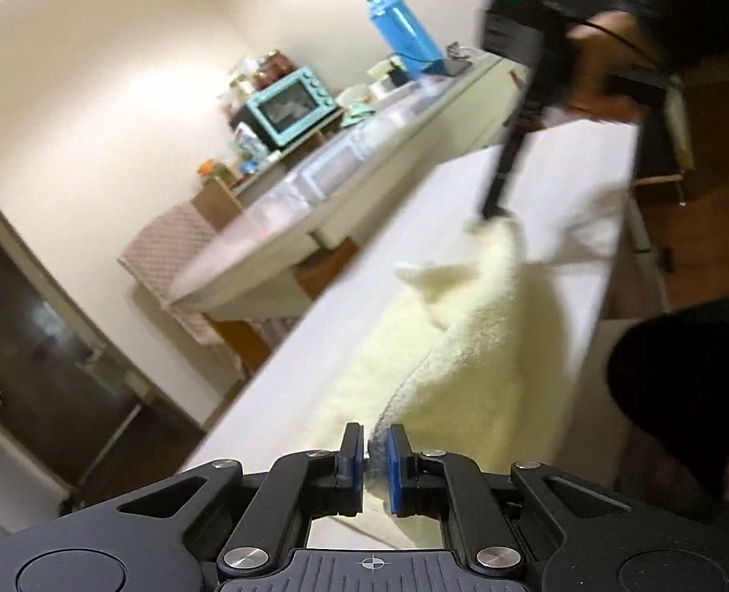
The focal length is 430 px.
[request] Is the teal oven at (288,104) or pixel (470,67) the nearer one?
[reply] pixel (470,67)
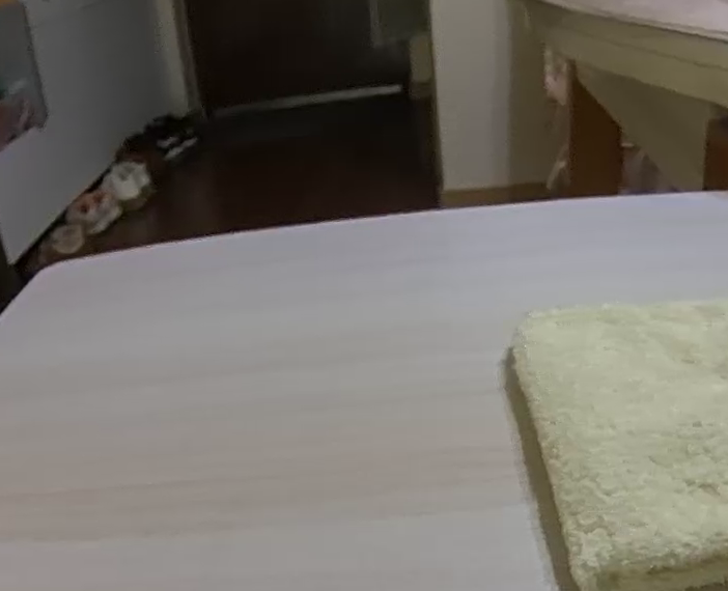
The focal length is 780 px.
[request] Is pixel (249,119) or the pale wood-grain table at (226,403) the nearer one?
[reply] the pale wood-grain table at (226,403)
